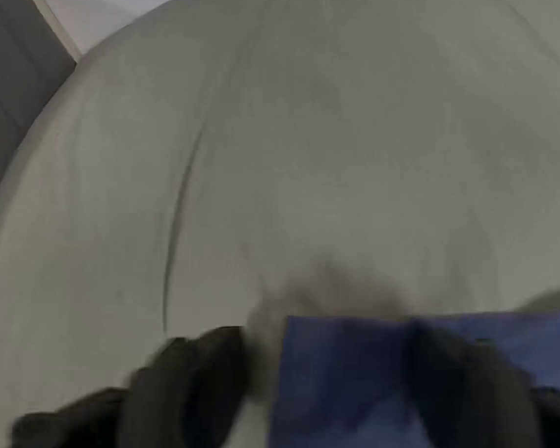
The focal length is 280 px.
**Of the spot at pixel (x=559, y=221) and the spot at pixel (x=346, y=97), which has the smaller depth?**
The spot at pixel (x=559, y=221).

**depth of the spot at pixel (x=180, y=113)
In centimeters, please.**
20.6 cm.

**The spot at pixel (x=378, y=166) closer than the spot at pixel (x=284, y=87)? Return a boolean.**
True

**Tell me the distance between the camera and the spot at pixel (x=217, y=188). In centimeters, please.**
15.5 cm.

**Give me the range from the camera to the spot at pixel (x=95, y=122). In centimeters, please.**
27.1 cm.

